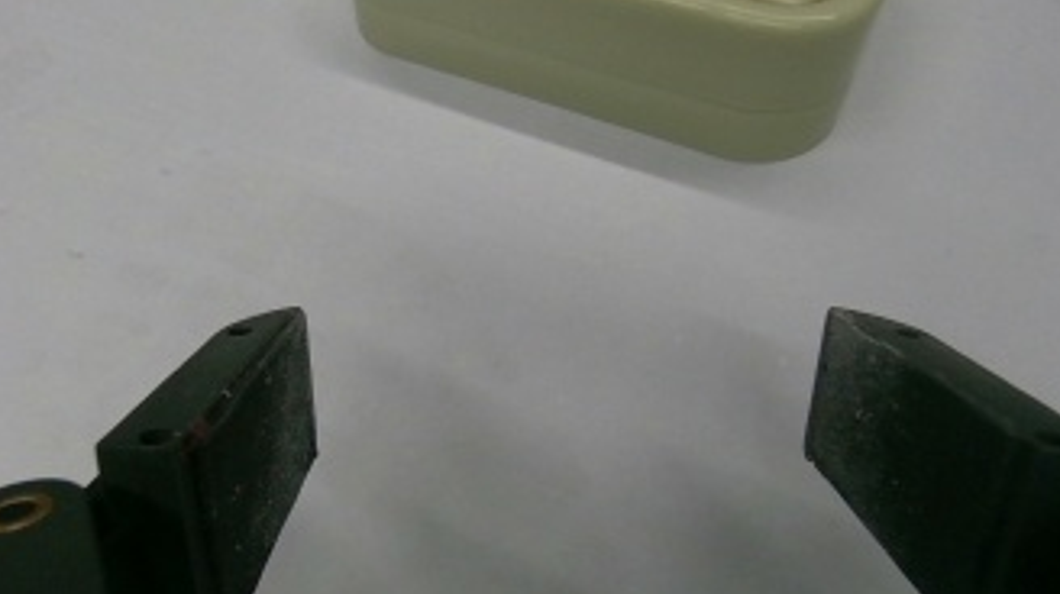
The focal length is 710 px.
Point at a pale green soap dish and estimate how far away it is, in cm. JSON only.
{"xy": [712, 66], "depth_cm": 13.8}
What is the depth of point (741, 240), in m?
0.143
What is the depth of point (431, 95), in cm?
16.9
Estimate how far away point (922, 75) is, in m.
0.163
